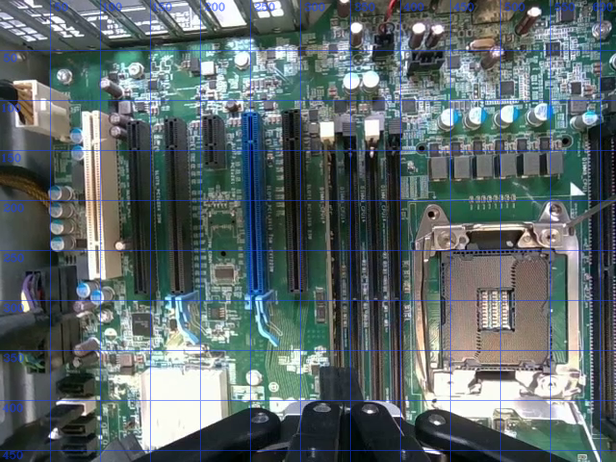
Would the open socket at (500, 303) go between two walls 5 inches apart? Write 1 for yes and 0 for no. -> 1
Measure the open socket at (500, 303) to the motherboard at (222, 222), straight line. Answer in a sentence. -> Taking depth into account, the open socket at (500, 303) and the motherboard at (222, 222) are 6 inches apart.
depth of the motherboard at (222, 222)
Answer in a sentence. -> From the viewpoint of this photo, the motherboard at (222, 222) is 8 inches away.
